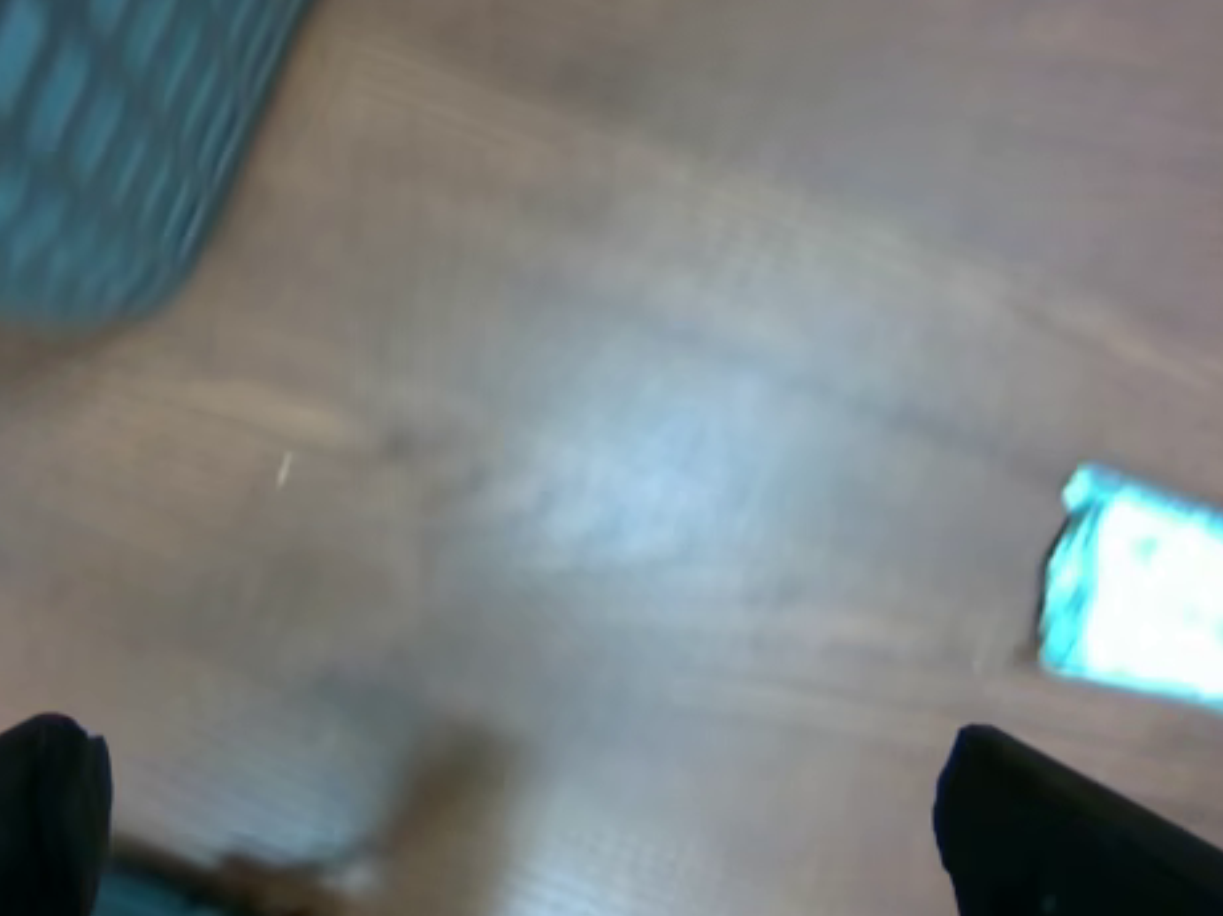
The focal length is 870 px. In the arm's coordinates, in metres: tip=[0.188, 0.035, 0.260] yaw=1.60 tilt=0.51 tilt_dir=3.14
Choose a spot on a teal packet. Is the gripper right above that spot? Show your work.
Teal packet: at (1197, 604)
Going straight down, the gripper lands at: (492, 578)
Offset right in the picture ≈ 0.291 m
Offset up in the picture ≈ -0.007 m
Picture right, in the arm's axes = (cos(yaw), sin(yaw)) = (cos(1.60), sin(1.60)) = (-0.029, 1.000)
Picture up, in the arm's axes = (-sin(yaw), cos(yaw)) = (-1.000, -0.029)
Move = offset right × picture right + offset up × picture up = 0.291 × (-0.029, 1.000) + (-0.007) × (-1.000, -0.029) = (-0.001, 0.291) m
New position = tip + move = (0.188, 0.035) + (-0.001, 0.291) = (0.187, 0.326) m
Length of the move = √((-0.001)² + 0.291²) = 0.291 m
Lined up (within 0.02 m)? 0.291 ≥ 0.02, so no
